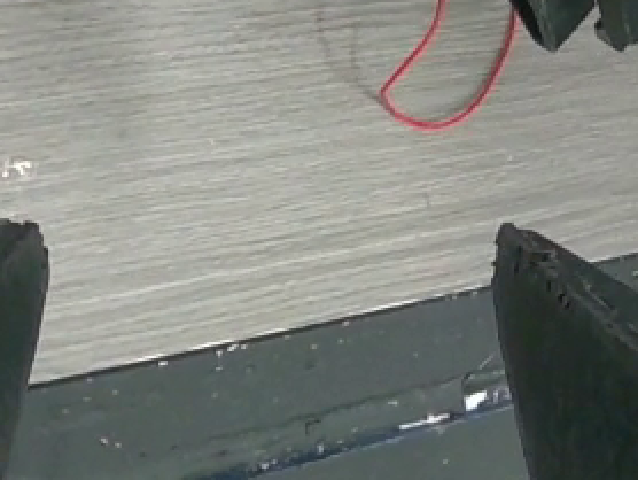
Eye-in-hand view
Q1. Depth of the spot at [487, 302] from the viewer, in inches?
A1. 16.0 in.

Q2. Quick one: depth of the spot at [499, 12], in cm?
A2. Close to 35.8 cm.

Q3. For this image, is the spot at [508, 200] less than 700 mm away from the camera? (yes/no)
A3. Yes.

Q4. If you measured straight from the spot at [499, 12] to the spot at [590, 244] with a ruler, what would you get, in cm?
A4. It's about 12.3 cm.

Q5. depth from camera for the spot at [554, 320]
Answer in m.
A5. Roughly 0.120 m.

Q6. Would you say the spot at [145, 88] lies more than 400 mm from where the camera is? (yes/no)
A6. No.

